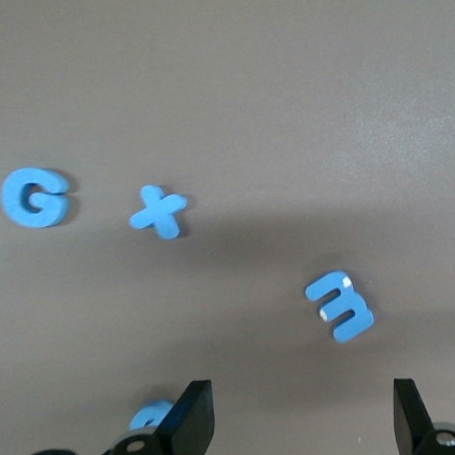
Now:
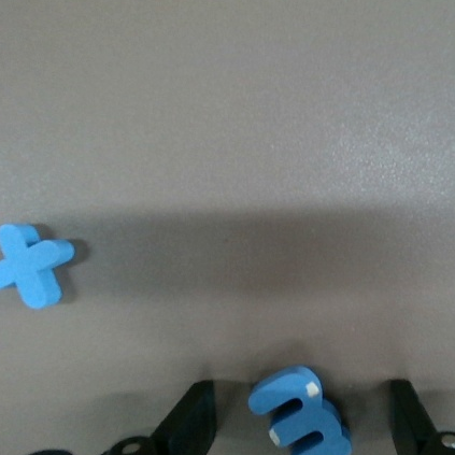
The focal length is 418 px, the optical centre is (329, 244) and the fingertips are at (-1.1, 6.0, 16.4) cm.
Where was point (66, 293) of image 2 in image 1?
[182, 229]
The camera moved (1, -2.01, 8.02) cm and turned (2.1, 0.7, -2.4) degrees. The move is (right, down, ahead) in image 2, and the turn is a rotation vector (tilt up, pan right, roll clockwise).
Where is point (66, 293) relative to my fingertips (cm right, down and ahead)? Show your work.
Same point in image 1: (182, 229)
Lens distortion: small
Corrected for the turn = (182, 229) rotated by (-2.1, -0.7, 2.4) degrees = (177, 238)
Disparity in x = 177 − 66 = 111 px
Pixels from centre = 177 − 329 = -152 px
Depth = (focal length × move right − pixels from centre × move ahead) / disparity = (418 × 1 − (-152) × 8.02) / 111 = (418 − (-1219.04)) / 111 = 1637.04 / 111 = 14.7 cm
Right of the camera = (x − centre x) × depth / focal length = (66 − 329) × 14.7 / 418 = -9.2 cm
Down from the camera = (y − centre y) × depth / focal length = (293 − 244) × 14.7 / 418 = 1.7 cm
Offset = (right, down, depth) − fingertips = (-9.2, 1.7, 14.7) − (-1.1, 6.0, 16.4) = (-8.1, -4.3, -1.7) cm
Is that point where the fingertips would close? no
